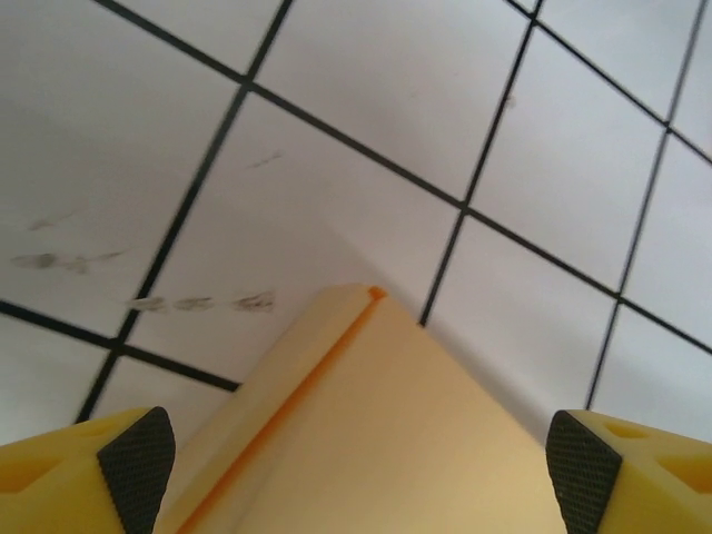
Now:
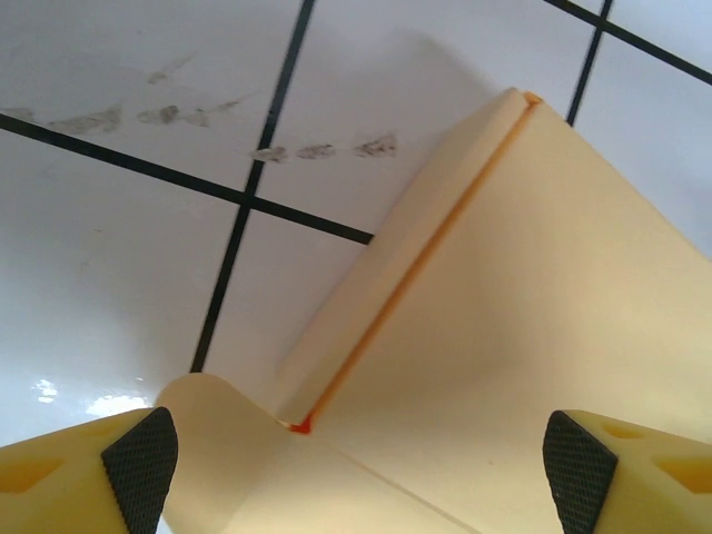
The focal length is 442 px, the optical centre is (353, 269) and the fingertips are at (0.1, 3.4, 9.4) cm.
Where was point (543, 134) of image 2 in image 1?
[389, 324]
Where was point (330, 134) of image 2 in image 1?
[210, 288]
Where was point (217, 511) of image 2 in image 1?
out of view
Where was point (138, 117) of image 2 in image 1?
[13, 261]
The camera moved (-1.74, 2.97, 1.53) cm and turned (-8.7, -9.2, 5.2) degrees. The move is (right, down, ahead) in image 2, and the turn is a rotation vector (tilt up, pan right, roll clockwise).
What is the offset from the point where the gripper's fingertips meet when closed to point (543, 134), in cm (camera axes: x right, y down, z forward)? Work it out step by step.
In image 1: (389, 324)
Lens distortion: small
With the camera's turn undone = (389, 324) rotated by (8.7, 9.2, -5.2) degrees = (463, 250)
Parallax in y = 250 - 134 = 116 px
Pixels from centre = 250 - 269 = -19 px
Depth = (focal length × move down - pixels from centre × move ahead) / parallax = (442 × 2.97 - (-19) × 1.53) / 116 = (1312.74 - (-29.07)) / 116 = 1341.81 / 116 = 11.6 cm
Right of the camera = (x - centre x) × depth / focal length = (543 - 353) × 11.6 / 442 = 5.0 cm
Down from the camera = (y - centre y) × depth / focal length = (134 - 269) × 11.6 / 442 = -3.5 cm
Offset = (right, down, depth) - fingertips = (5.0, -3.5, 11.6) - (0.1, 3.4, 9.4) = (4.9, -6.9, 2.2) cm
Would closing now pinch that exact spot? no
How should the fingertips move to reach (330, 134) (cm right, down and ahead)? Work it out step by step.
In image 1: (210, 288)
Lens distortion: small
With the camera's turn undone = (210, 288) rotated by (8.7, 9.2, -5.2) degrees = (284, 231)
Parallax in y = 231 - 134 = 97 px
Pixels from centre = 231 - 269 = -38 px
Depth = (focal length × move down - pixels from centre × move ahead) / parallax = (442 × 2.97 - (-38) × 1.53) / 97 = (1312.74 - (-58.14)) / 97 = 1370.88 / 97 = 14.1 cm
Right of the camera = (x - centre x) × depth / focal length = (330 - 353) × 14.1 / 442 = -0.7 cm
Down from the camera = (y - centre y) × depth / focal length = (134 - 269) × 14.1 / 442 = -4.3 cm
Offset = (right, down, depth) - fingertips = (-0.7, -4.3, 14.1) - (0.1, 3.4, 9.4) = (-0.8, -7.7, 4.7) cm
Would closing now pinch that exact spot? no
